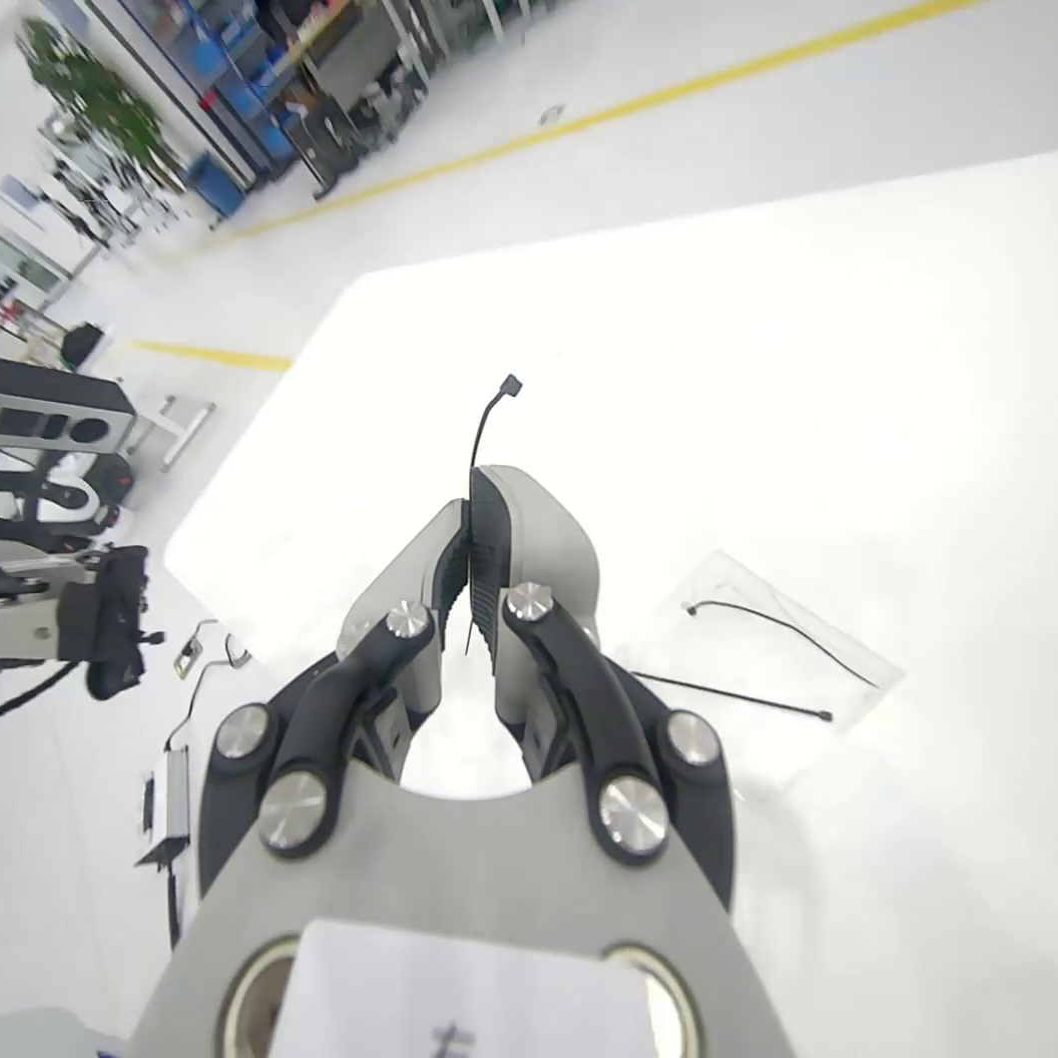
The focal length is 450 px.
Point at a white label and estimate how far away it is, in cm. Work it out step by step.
Position in the image: (369, 990)
Edges: (288, 988), (644, 988)
Size in the image = 644 - 288 = 356 px
Actual size ≈ 3.7 cm
Distance = focal length * actual size / size in the image = 450 * 3.7 / 356 = 4.7 cm
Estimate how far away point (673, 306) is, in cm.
40.7
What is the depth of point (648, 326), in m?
0.413
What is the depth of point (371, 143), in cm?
343.8
